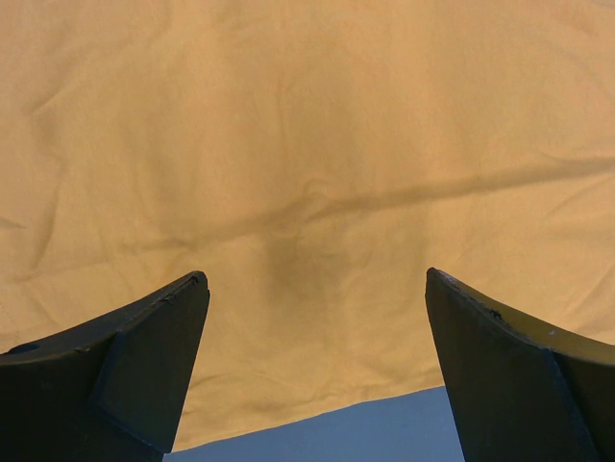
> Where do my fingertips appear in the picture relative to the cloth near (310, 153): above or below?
Below
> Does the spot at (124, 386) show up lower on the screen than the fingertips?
Yes
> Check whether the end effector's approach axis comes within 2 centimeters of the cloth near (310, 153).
Yes
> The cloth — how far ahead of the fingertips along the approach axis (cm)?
8.6 centimeters
